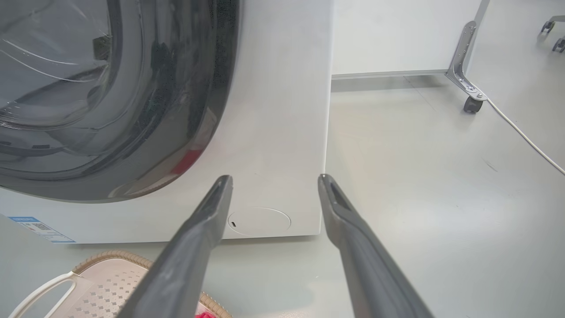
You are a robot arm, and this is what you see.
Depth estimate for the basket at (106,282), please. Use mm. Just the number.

299

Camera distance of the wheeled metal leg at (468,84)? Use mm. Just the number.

689

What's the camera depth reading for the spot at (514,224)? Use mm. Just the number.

400

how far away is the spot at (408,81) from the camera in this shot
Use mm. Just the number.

830

